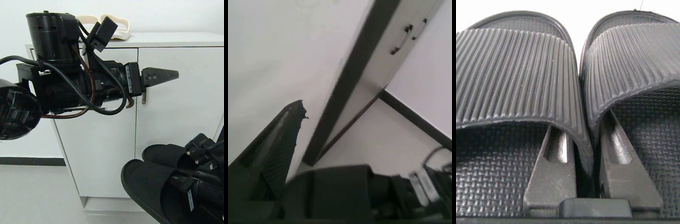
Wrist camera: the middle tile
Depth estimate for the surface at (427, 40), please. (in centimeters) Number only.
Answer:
97.3
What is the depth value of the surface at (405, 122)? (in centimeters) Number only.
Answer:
123.1
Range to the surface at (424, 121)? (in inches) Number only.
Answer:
46.8
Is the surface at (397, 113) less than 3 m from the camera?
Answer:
yep
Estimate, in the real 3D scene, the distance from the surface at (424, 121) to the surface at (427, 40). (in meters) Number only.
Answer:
0.480
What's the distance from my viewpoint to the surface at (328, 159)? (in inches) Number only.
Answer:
34.4
